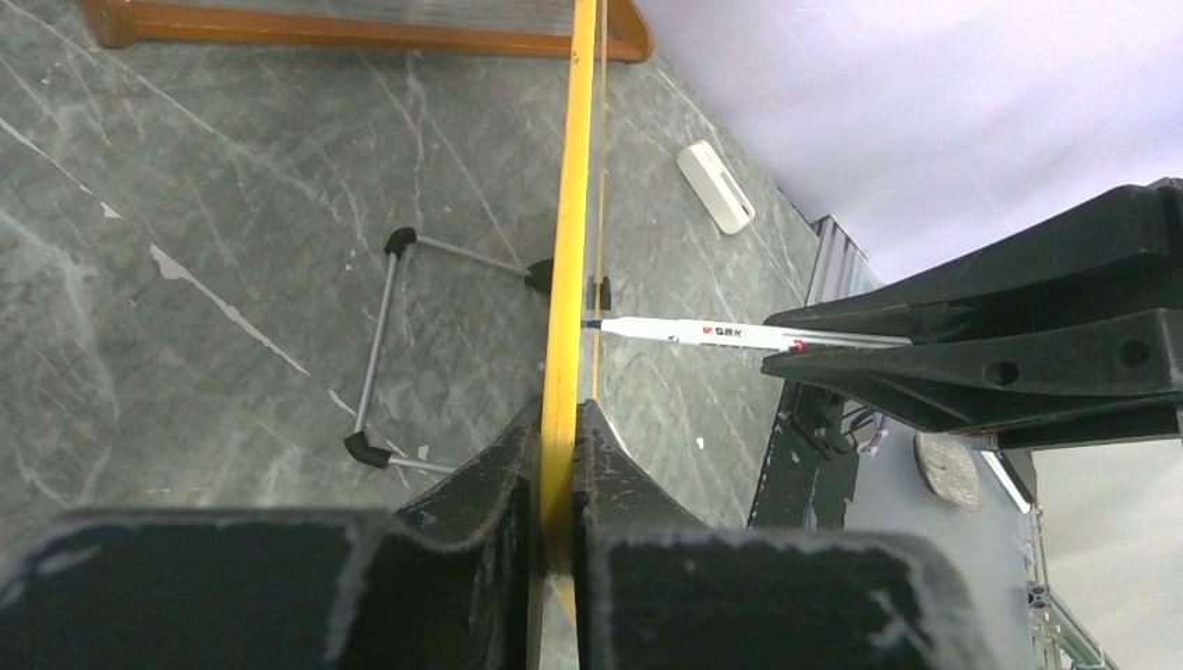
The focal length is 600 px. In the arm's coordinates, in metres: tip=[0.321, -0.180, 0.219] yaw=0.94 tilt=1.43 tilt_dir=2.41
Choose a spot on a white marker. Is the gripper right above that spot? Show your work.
White marker: at (696, 331)
Where the gripper would land: (324, 538)
Offset right in the image: about 0.071 m
Offset up in the image: about 0.056 m
Image right, in the arm's axes = (cos(yaw), sin(yaw)) = (cos(0.94), sin(0.94)) = (0.590, 0.808)
Image up, in the arm's axes = (-sin(yaw), cos(yaw)) = (-0.808, 0.590)
Move = offset right * image right + offset up * image up = 0.071 * (0.590, 0.808) + 0.056 * (-0.808, 0.590) = (-0.003, 0.090) m
Target = tip + move = (0.321, -0.180) + (-0.003, 0.090) = (0.318, -0.090) m
Length of the move = sqrt((-0.003)^2 + 0.090^2) = 0.090 m
Lined up (within 0.02 m)? 0.090 >= 0.02, so no
